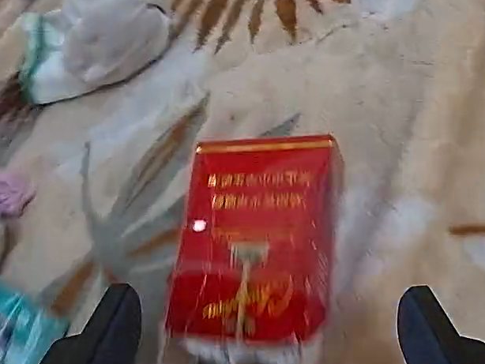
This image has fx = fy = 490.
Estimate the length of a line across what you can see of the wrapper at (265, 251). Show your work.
Physical size ≈ 5.4 cm
Edges: (182, 237), (331, 263)
Apparent size = √((331 − 182)² + (263 − 237)²) = 151 px
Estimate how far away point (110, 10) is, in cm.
21.6
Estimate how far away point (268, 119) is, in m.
0.211
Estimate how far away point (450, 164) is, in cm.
16.8
